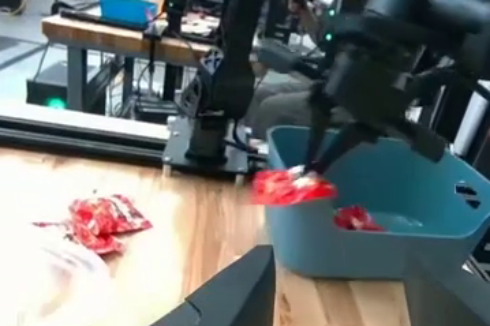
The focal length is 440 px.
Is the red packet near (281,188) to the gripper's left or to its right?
left
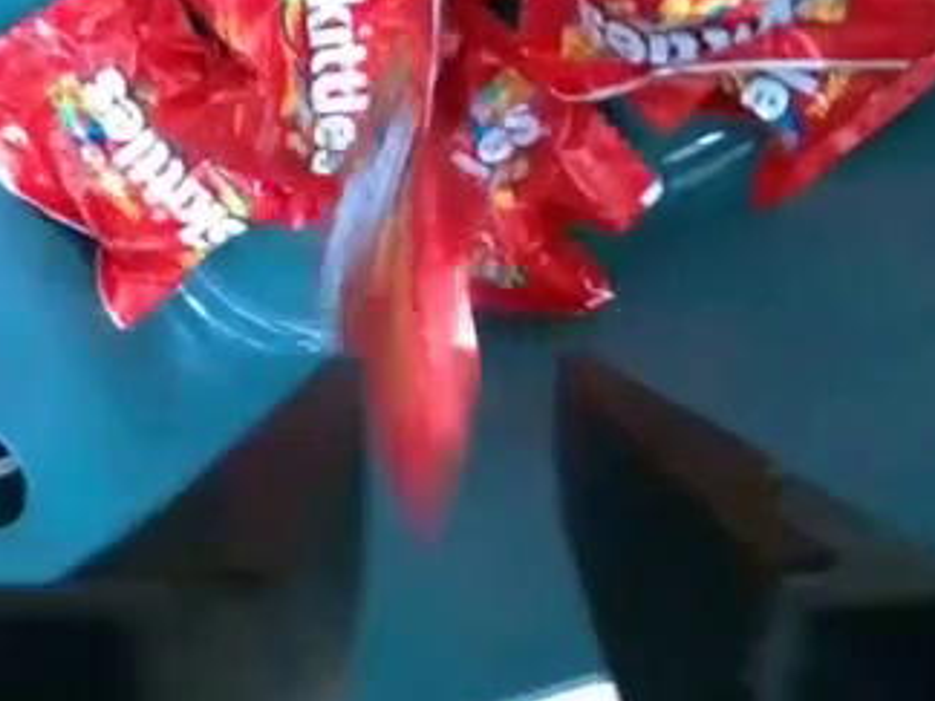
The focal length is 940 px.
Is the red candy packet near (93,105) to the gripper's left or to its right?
left
